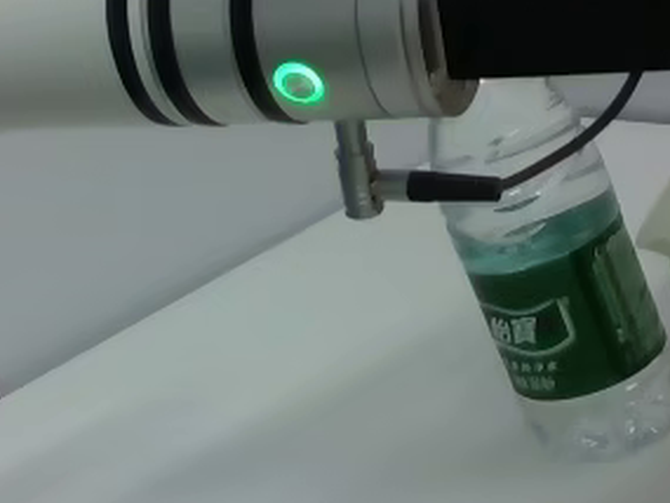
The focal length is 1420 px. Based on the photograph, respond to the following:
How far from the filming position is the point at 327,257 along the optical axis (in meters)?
0.877

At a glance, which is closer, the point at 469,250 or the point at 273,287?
the point at 469,250

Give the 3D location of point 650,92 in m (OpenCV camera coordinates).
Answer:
(0.186, -0.094, 0.856)

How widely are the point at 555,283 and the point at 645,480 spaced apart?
7.8 cm

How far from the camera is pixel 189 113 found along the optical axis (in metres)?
0.408

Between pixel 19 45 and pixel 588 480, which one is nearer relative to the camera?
pixel 19 45

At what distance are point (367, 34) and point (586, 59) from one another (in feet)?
0.185

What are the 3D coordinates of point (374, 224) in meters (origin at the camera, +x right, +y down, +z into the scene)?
(0.025, -0.017, 0.900)

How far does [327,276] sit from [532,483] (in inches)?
12.92

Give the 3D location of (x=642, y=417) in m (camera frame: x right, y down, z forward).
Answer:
(0.112, 0.060, 0.522)

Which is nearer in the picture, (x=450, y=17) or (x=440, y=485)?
(x=450, y=17)

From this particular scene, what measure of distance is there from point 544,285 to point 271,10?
0.539ft

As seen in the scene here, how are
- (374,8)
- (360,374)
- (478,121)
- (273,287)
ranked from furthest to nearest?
(273,287) > (360,374) > (478,121) > (374,8)

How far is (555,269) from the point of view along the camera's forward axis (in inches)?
19.45

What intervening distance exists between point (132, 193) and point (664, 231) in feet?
1.431

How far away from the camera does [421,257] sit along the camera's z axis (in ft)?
2.657

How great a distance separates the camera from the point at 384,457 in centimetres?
60.1

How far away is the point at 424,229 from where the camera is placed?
85.6 centimetres

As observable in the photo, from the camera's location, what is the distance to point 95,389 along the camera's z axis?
83.0cm

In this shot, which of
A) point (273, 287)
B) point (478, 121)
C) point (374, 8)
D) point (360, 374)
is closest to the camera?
point (374, 8)

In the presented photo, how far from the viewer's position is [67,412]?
81.2 centimetres

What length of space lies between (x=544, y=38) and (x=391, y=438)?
286 millimetres

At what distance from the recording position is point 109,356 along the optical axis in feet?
2.871
